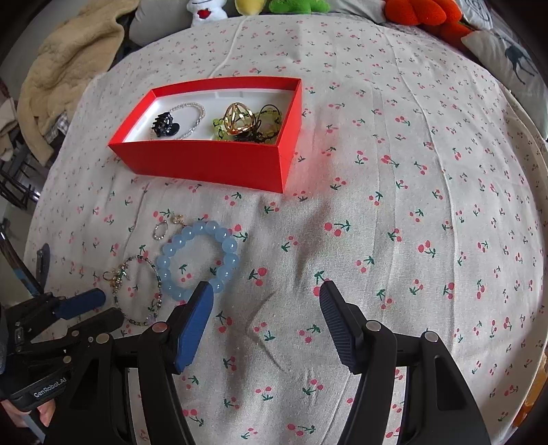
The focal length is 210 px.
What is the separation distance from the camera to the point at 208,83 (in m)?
0.173

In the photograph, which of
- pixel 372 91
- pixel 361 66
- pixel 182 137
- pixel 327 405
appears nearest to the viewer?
pixel 327 405

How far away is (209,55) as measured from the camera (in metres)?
0.285

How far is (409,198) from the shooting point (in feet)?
0.484

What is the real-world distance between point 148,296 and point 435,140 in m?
0.331

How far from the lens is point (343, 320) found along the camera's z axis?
0.078 meters

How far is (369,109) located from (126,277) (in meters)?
0.310

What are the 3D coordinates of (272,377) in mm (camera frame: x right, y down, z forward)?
(3, 94, 112)

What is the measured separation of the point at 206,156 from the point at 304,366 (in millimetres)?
164

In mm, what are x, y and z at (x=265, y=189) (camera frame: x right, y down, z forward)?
(-2, -35, 173)

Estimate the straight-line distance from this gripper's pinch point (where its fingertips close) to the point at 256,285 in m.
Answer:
0.019

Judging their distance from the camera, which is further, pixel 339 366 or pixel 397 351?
pixel 339 366

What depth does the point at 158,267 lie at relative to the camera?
6.40 inches

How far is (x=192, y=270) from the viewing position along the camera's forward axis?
6.24 inches

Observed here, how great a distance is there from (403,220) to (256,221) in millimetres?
120

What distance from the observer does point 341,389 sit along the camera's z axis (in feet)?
0.331

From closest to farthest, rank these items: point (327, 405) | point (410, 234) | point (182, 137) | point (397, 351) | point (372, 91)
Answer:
point (397, 351) → point (327, 405) → point (410, 234) → point (182, 137) → point (372, 91)

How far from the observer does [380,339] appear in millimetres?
64

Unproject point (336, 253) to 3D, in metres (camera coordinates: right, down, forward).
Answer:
(0.048, 0.015, 0.143)

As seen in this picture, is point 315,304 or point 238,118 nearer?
point 315,304

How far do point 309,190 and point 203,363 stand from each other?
156 millimetres

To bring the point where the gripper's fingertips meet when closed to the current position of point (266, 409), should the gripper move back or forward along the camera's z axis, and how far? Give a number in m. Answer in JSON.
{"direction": "back", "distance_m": 0.026}

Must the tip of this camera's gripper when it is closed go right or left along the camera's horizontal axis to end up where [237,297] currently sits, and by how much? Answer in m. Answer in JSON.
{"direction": "left", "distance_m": 0.023}

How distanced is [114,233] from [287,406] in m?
0.222

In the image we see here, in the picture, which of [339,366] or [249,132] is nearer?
[339,366]

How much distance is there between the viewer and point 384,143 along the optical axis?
0.566 feet

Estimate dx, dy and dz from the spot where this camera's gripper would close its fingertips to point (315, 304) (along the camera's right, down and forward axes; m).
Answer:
(0.031, 0.013, 0.004)
